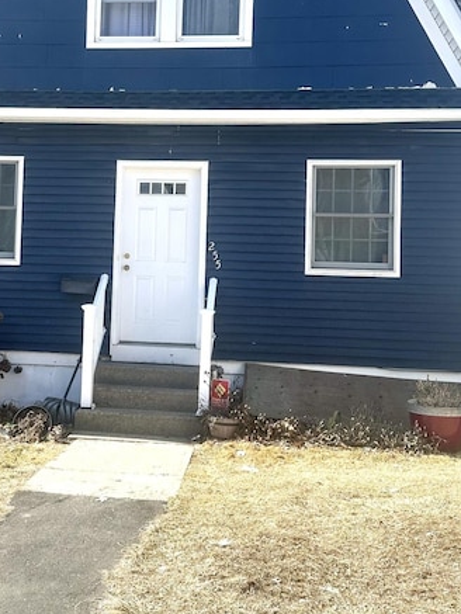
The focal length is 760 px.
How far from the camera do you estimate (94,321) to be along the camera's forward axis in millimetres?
8156

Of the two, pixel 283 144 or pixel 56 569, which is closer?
pixel 56 569

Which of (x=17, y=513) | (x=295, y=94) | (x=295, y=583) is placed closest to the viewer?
(x=295, y=583)

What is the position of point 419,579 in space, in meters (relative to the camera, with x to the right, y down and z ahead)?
(1.01, 1.47, 4.43)

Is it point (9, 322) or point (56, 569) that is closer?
point (56, 569)

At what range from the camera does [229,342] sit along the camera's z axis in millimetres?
8793

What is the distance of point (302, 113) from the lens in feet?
27.2

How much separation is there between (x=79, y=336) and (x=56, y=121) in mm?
2541

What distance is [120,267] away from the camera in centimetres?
891

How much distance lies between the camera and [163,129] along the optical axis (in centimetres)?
869

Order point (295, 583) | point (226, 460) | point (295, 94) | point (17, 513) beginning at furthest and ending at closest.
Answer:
point (295, 94)
point (226, 460)
point (17, 513)
point (295, 583)

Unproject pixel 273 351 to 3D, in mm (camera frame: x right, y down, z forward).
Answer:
(471, 493, 8780)

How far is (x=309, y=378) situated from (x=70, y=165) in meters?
3.69

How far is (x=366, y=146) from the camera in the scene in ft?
28.5

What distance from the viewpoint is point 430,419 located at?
305 inches

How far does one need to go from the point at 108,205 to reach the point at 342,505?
15.1ft

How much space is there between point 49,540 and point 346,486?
246 cm

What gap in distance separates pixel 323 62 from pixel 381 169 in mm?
1395

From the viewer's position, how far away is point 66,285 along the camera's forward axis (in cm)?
871

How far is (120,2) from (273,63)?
2.05 m

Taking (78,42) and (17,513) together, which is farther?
(78,42)

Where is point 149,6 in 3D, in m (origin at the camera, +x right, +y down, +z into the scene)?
(-0.97, -3.64, 8.89)

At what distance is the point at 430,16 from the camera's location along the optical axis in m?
8.54
